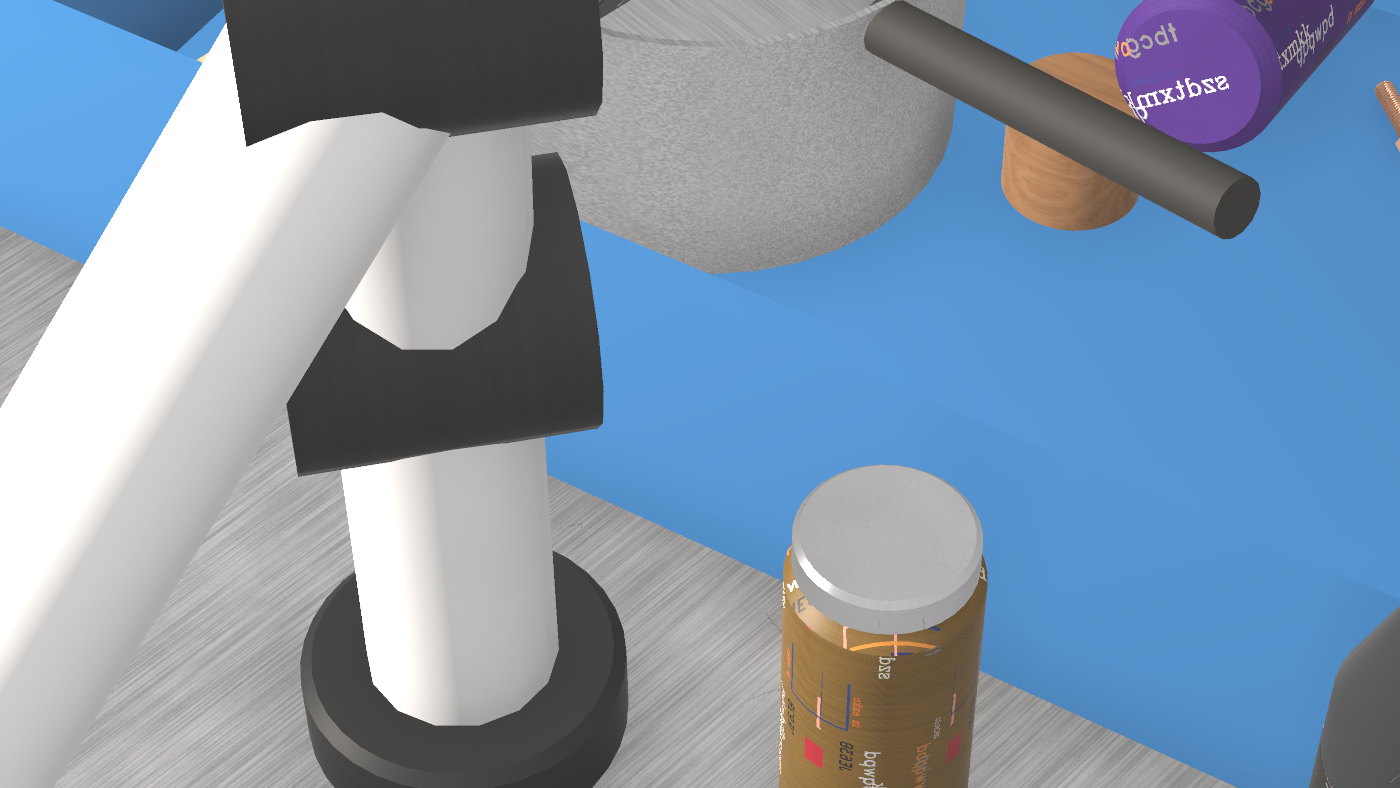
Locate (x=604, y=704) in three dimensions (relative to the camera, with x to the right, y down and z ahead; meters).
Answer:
(-0.031, 0.100, 0.974)

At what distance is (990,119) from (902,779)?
36.3 centimetres

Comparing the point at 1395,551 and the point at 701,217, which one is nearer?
the point at 1395,551

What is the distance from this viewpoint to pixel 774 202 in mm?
1125

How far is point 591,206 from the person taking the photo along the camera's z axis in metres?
1.138

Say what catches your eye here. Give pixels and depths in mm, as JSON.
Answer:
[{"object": "jar", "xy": [881, 633], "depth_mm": 880}]

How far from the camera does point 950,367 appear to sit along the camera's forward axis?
1.115m

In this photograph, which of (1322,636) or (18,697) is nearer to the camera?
(18,697)

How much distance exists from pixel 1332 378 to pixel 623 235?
267 mm

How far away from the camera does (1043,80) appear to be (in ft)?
3.375

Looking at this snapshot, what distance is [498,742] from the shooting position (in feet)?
3.156

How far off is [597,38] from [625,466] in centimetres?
34.5

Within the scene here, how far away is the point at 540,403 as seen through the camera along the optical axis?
0.850 meters

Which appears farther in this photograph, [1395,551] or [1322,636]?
[1395,551]

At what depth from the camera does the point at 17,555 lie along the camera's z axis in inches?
29.73

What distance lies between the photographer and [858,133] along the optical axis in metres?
1.117

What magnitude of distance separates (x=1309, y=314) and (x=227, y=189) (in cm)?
52.4

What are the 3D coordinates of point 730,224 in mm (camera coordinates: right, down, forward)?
(11, -63, 1130)
